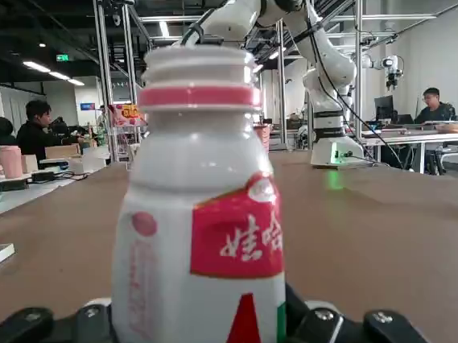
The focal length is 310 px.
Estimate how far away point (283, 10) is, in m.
0.901
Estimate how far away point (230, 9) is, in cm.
83.4
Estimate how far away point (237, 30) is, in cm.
84.3
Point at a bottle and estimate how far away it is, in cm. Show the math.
Location: (199, 291)
Edge pixels: (123, 205), (278, 205)
Span in pixels = 278 - 123 = 155 px
Actual span ≈ 4.7 cm
Depth = focal length × actual span / span in pixels = 310 × 4.7 / 155 = 9.4 cm
